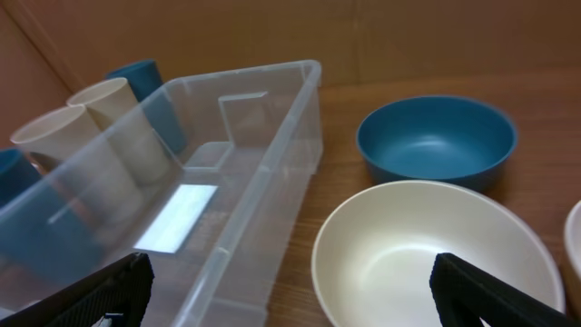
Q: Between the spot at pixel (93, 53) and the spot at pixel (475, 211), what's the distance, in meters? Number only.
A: 0.972
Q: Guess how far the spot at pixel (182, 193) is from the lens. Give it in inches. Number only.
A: 18.4
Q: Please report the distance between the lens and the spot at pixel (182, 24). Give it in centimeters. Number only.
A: 67.7
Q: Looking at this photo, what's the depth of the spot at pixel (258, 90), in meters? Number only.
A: 0.464
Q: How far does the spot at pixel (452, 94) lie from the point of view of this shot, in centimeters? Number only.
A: 51.1
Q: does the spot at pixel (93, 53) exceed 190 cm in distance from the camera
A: No.
